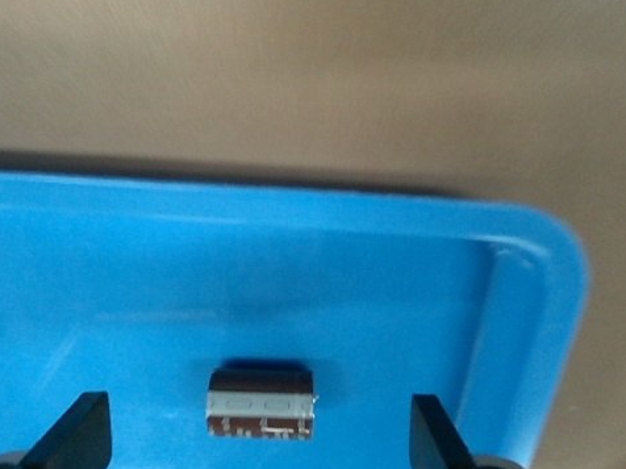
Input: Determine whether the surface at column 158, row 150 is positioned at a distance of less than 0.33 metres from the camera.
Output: yes
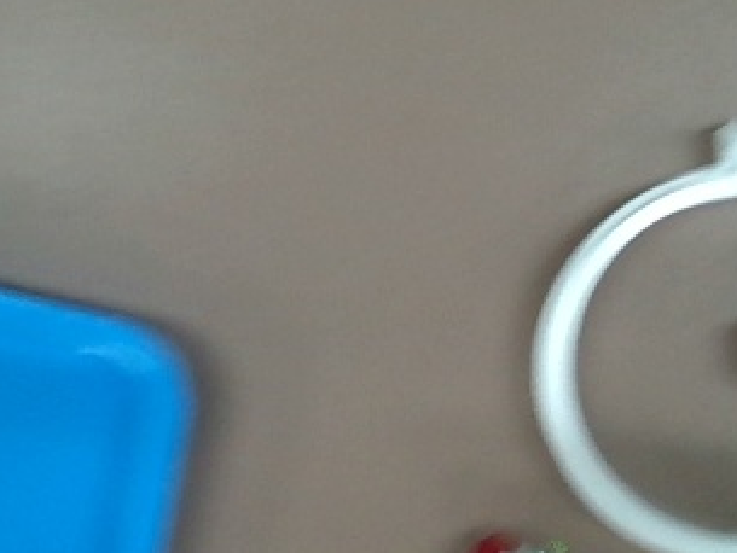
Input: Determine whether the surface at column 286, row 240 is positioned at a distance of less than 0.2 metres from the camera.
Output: no
